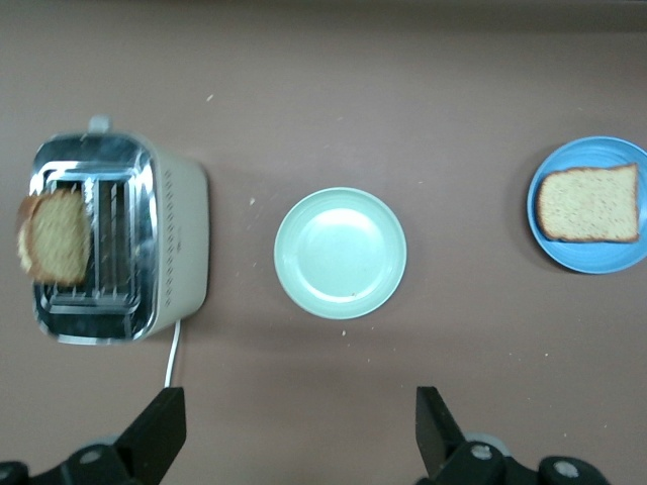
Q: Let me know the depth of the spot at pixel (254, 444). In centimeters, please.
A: About 63.4 centimeters.
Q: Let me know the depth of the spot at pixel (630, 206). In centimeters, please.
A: About 55.2 centimeters.
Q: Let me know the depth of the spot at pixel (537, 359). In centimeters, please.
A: About 59.8 centimeters.
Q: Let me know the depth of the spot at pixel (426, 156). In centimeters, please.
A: About 59.8 centimeters.
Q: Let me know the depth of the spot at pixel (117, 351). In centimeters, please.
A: About 64.4 centimeters.
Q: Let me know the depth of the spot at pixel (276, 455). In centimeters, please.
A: About 63.3 centimeters.
